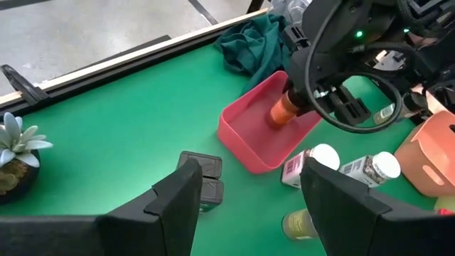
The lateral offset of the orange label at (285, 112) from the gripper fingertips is 9 centimetres right.
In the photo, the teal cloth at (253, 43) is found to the right of the gripper.
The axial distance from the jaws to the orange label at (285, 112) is 31 centimetres.
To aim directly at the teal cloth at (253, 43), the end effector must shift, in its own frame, up.
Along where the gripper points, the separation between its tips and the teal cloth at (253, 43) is 41 centimetres.
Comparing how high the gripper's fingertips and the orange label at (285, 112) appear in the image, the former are lower.
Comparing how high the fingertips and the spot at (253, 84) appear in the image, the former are lower.
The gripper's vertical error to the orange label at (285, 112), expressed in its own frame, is 6 centimetres down.
